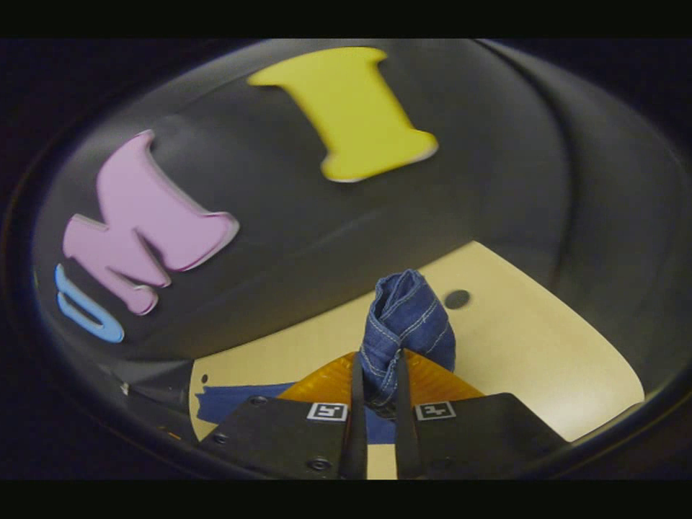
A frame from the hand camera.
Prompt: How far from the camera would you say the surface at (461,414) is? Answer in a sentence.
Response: The camera sees the surface at (461,414) at a depth of 5.0 cm.

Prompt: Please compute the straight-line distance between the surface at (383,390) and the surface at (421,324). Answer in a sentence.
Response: In the real scene, the surface at (383,390) and the surface at (421,324) are separated by 5.8 cm, point to point.

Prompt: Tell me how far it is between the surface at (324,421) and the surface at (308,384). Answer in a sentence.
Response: The 3D distance between the surface at (324,421) and the surface at (308,384) comes to 4.0 cm.

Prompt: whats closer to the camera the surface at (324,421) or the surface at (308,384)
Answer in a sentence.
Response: Between the surface at (308,384) and the surface at (324,421), the nearer to the camera turns out to be the surface at (324,421).

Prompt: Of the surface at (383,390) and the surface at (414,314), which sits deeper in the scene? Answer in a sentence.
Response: Of the surface at (383,390) and the surface at (414,314), the more remote from the camera is the surface at (414,314).

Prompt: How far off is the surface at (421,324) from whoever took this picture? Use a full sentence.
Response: The distance from the camera to the surface at (421,324) comes out to 13.7 cm.

